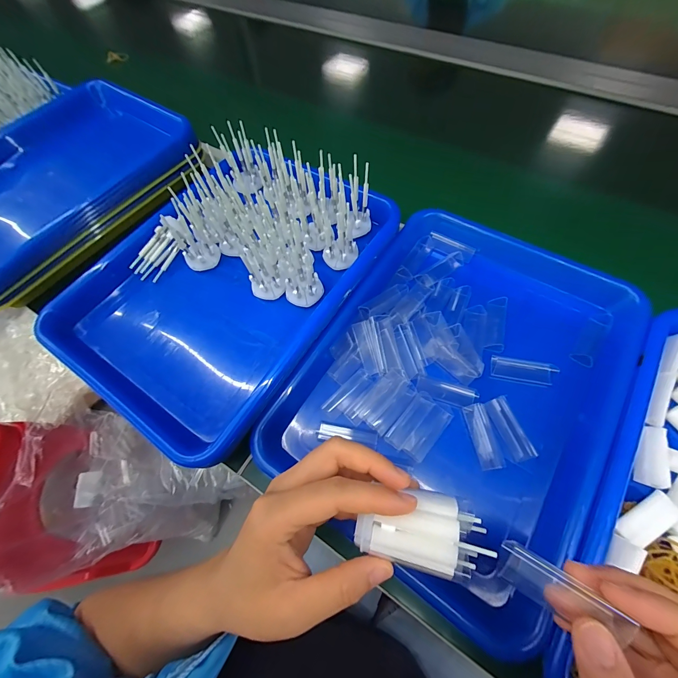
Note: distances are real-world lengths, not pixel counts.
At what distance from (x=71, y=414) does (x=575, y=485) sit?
0.830m

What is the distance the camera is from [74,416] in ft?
2.064

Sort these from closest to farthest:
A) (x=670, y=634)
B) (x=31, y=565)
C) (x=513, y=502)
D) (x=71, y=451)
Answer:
(x=670, y=634) < (x=513, y=502) < (x=31, y=565) < (x=71, y=451)

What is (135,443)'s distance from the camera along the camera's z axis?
27.76 inches

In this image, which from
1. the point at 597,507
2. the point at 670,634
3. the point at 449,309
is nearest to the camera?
the point at 670,634

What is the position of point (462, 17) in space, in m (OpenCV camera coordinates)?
(0.507, -1.320, 1.259)

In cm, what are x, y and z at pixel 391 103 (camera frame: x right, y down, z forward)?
(29.0, -128.8, 168.0)

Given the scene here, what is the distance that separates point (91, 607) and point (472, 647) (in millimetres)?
285

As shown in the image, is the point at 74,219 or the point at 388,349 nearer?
the point at 388,349

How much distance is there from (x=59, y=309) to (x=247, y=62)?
1605 mm

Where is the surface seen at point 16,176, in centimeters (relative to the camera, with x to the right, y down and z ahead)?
(-47.7, -24.0, 45.5)

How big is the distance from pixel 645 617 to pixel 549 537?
10.2 cm

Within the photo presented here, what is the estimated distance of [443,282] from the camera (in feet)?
1.121

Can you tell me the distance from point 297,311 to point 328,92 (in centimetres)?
210.0

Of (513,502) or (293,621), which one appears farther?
(513,502)

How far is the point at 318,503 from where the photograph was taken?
163mm

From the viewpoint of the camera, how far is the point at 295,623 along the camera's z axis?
0.523 feet

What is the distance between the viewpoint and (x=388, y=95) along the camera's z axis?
163.5 centimetres

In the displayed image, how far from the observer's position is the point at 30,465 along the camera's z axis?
21.59 inches

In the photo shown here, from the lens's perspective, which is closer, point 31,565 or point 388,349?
point 388,349

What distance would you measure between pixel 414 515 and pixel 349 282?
21.1 cm

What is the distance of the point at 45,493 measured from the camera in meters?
0.580

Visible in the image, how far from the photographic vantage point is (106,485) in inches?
24.51
